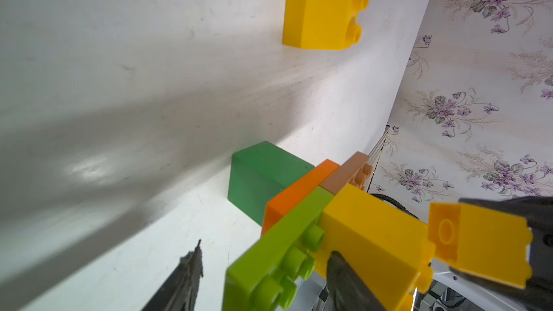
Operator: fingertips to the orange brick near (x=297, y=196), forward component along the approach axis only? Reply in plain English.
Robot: 22 mm ahead.
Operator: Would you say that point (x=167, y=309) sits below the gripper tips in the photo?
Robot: Yes.
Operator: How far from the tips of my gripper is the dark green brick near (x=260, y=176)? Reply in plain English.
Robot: Around 41 mm to the dark green brick near (x=260, y=176).
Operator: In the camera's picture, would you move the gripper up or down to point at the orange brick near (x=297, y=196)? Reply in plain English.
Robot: Go up to aim at the orange brick near (x=297, y=196).
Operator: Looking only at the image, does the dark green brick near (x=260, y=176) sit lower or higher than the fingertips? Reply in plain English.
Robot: In the image, the dark green brick near (x=260, y=176) appears higher than the fingertips.
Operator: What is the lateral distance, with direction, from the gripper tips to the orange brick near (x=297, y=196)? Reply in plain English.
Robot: About 16 mm to the right.
